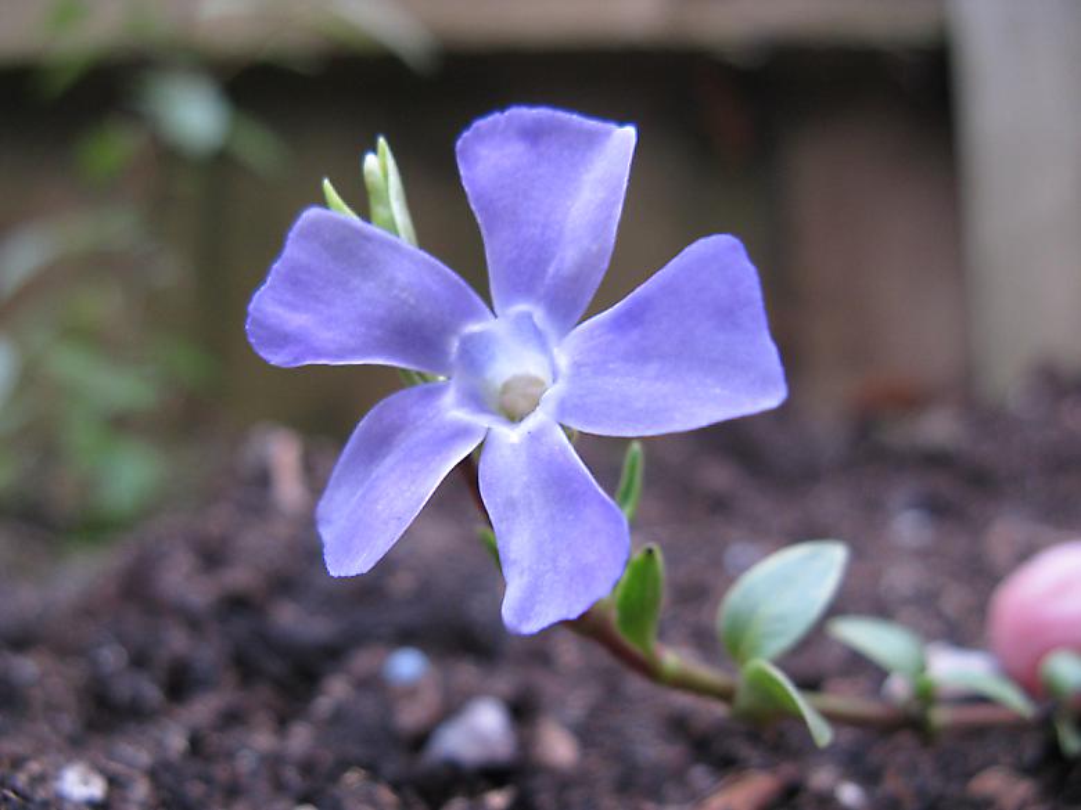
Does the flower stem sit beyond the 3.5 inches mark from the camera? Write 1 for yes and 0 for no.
1

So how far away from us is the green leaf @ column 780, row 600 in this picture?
about 6.0 inches

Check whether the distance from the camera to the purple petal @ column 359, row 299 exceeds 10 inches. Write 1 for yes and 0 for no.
0

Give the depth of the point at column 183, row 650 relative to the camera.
about 7.7 inches

